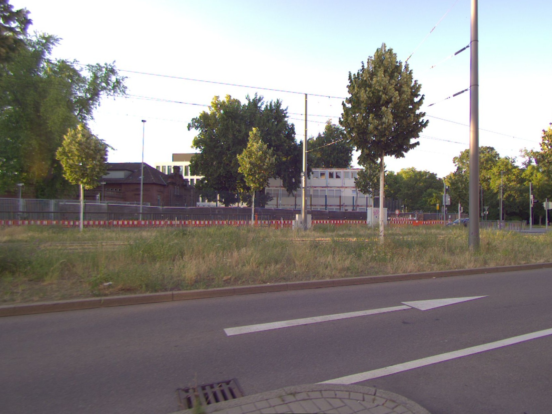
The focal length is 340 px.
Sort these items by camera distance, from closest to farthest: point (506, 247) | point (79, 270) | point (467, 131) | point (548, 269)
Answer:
point (79, 270) → point (548, 269) → point (506, 247) → point (467, 131)

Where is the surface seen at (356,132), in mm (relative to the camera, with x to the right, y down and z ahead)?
(2366, -2098, 9812)

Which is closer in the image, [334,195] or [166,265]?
[166,265]

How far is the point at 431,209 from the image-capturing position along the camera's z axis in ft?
202

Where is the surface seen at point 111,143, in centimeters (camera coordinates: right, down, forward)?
(-2074, -777, 4487)

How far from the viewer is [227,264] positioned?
738cm

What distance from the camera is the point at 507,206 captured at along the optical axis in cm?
6853

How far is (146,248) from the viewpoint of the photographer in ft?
29.3

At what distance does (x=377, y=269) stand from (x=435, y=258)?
2786 millimetres

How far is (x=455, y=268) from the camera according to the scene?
313 inches

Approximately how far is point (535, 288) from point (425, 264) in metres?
2.37

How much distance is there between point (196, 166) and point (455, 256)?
184 feet

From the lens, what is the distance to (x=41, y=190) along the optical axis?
43.1 m

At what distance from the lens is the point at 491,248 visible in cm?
1091

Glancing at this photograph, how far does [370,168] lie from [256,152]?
31.3ft

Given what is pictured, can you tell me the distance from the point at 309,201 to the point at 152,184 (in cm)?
2664

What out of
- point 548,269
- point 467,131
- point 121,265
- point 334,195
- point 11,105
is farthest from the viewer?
point 334,195

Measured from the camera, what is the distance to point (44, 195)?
4167 cm

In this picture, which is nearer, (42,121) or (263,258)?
(263,258)

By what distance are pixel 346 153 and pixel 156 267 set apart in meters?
58.9

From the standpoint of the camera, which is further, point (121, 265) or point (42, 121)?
point (42, 121)

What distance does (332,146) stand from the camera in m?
63.9

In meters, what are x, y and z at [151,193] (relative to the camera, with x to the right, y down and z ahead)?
(-20.74, -2.28, 58.89)
